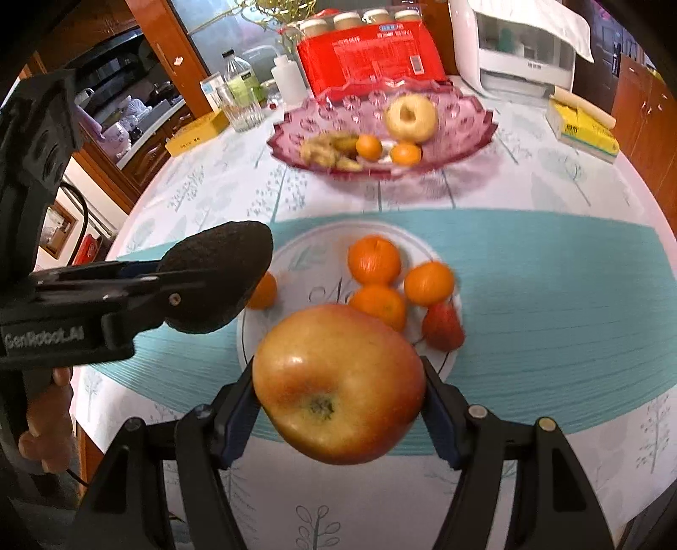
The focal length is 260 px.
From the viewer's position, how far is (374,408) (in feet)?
0.233

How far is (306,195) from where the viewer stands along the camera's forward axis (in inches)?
12.00

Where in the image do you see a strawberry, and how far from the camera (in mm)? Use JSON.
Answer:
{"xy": [442, 326], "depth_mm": 166}

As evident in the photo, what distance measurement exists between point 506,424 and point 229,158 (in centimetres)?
53.8

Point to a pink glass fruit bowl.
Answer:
(461, 123)

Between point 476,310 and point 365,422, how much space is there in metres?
0.164

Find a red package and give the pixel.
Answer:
[368, 55]

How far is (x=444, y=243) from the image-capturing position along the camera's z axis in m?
0.229

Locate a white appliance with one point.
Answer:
[521,51]

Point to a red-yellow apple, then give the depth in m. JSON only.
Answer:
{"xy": [339, 385], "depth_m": 0.075}

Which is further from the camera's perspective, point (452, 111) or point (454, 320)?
point (452, 111)

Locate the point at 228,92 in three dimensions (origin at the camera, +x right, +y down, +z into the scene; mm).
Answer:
(-288, -515, 474)

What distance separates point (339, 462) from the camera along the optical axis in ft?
0.250

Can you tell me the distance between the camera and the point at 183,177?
45.1 cm

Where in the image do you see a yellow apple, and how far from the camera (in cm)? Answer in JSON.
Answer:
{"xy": [411, 116], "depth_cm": 26.5}

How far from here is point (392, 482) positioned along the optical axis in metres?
0.150

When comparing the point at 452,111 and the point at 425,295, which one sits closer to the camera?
the point at 425,295

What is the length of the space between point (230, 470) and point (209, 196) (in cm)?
39.0

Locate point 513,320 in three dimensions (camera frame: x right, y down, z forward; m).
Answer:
(0.146, 0.025, 0.180)

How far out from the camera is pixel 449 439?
0.212 ft

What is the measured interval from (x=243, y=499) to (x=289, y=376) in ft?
0.625

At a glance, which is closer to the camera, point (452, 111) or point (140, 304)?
point (140, 304)

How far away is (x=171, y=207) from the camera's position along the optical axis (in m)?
0.399
